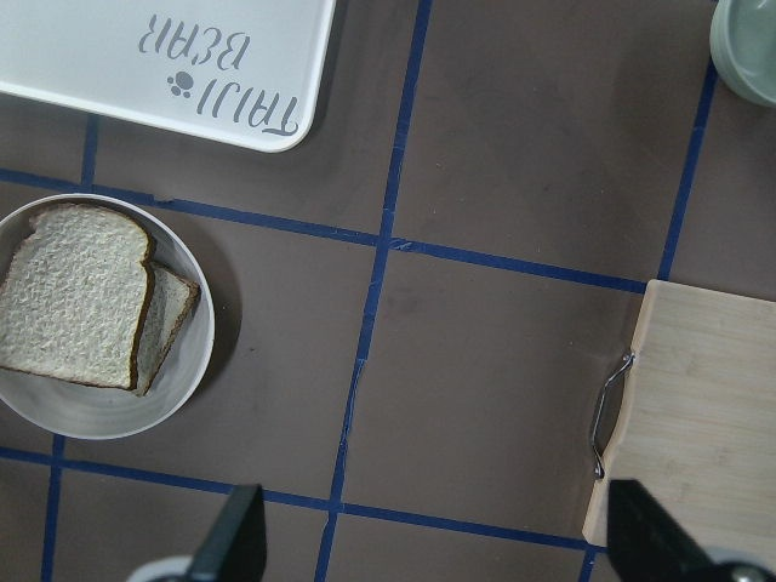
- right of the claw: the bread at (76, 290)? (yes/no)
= No.
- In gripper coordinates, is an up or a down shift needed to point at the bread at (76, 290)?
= up
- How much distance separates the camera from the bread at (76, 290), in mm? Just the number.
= 431
